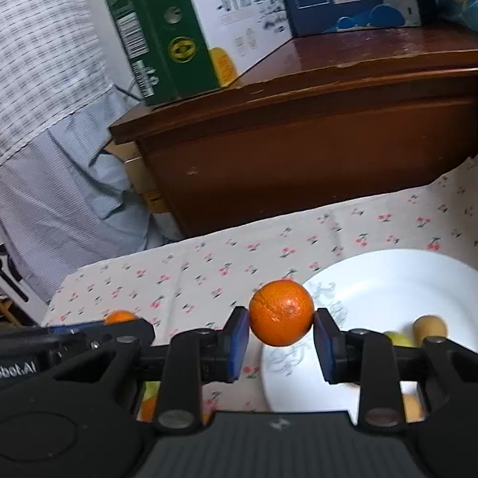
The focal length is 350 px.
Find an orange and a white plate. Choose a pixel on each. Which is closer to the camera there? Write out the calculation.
Orange: pixel (282, 308), depth ≈ 14.0 cm
White plate: pixel (384, 289), depth ≈ 30.5 cm
Compare the depths: 14.0 < 30.5
Answer: orange
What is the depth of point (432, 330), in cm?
23.5
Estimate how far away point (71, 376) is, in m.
0.069
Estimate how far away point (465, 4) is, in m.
0.348
